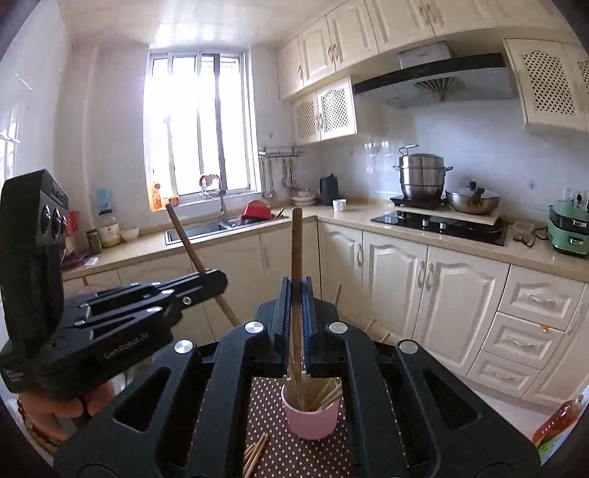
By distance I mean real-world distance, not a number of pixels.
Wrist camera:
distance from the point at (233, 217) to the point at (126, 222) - 0.8 meters.
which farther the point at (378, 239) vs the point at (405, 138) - The point at (405, 138).
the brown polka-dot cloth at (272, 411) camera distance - 0.3 meters.
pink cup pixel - (311, 417)
